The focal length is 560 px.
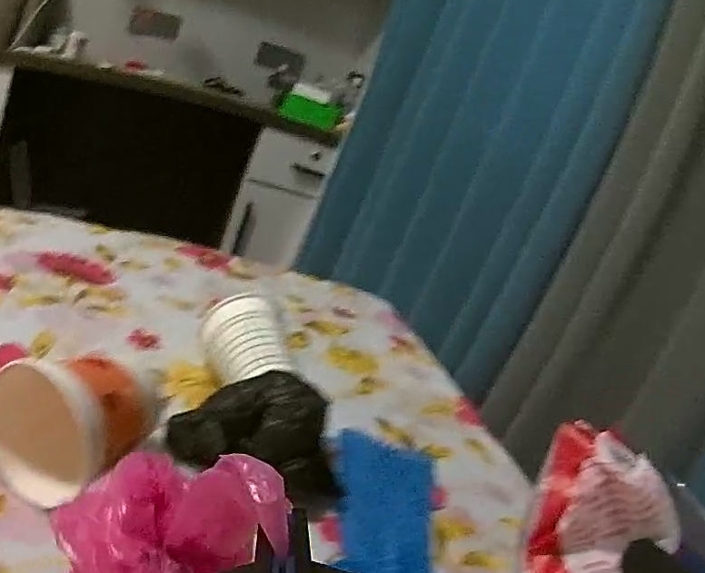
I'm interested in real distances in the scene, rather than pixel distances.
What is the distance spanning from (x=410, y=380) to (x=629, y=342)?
0.289 m

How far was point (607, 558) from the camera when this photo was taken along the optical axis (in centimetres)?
18.5

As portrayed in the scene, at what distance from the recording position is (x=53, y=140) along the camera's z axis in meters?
1.473

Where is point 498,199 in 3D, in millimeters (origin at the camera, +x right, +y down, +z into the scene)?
(234, -145, 864)

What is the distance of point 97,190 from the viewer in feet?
5.069

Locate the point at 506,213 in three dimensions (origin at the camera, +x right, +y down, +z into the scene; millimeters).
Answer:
(238, -118, 834)

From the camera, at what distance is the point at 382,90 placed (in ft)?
4.399

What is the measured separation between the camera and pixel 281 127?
4.728 ft

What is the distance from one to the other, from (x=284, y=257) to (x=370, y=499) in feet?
4.195

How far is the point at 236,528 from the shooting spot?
119 mm

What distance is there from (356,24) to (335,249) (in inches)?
42.08

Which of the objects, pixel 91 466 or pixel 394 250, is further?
pixel 394 250

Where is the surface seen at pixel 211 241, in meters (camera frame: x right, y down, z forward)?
(-0.404, -0.138, 1.569)

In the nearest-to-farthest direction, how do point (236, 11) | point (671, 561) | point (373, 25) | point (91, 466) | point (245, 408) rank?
1. point (671, 561)
2. point (91, 466)
3. point (245, 408)
4. point (236, 11)
5. point (373, 25)

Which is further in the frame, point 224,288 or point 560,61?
point 560,61

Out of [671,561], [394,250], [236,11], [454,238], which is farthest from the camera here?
[236,11]

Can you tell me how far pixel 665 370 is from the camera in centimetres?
56.3

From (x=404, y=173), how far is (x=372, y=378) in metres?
0.722

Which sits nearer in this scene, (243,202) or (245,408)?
(245,408)

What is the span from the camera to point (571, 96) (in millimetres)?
733

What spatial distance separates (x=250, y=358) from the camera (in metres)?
0.373

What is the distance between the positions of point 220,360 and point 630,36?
2.220 feet

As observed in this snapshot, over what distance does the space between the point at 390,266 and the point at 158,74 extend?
1216 mm
